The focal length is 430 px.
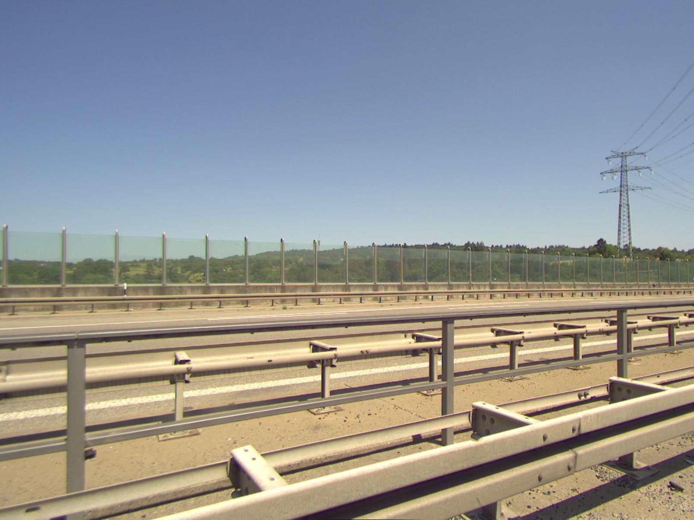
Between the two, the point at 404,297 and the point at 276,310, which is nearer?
the point at 276,310

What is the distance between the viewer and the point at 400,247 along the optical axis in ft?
91.1

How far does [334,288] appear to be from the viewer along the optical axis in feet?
79.4

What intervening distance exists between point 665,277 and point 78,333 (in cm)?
5167

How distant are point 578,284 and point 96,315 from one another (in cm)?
3546

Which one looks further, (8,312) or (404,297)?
(404,297)

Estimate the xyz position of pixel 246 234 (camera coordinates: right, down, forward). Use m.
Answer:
(-5.39, -1.32, 23.33)

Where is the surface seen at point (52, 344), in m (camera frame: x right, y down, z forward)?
(-6.26, 1.74, 9.50)

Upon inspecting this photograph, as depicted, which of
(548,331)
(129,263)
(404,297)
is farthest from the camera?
(404,297)

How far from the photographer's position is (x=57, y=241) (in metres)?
19.6

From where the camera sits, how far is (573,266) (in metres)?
35.9

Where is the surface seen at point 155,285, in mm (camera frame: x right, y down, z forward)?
(-9176, 1197, 21197)

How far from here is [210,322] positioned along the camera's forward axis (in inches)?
548

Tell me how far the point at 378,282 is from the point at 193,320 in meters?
14.0

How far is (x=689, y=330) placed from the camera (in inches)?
406

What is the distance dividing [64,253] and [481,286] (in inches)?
986

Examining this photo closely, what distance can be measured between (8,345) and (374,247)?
19.6 meters

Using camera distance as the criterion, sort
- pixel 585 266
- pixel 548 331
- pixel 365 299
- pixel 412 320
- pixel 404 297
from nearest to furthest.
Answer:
pixel 548 331 < pixel 412 320 < pixel 365 299 < pixel 404 297 < pixel 585 266

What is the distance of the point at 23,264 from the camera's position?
755 inches

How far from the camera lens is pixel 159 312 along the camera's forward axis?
18.7 meters

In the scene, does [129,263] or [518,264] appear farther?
[518,264]

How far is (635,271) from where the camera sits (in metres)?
40.4

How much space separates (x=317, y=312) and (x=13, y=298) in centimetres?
1207
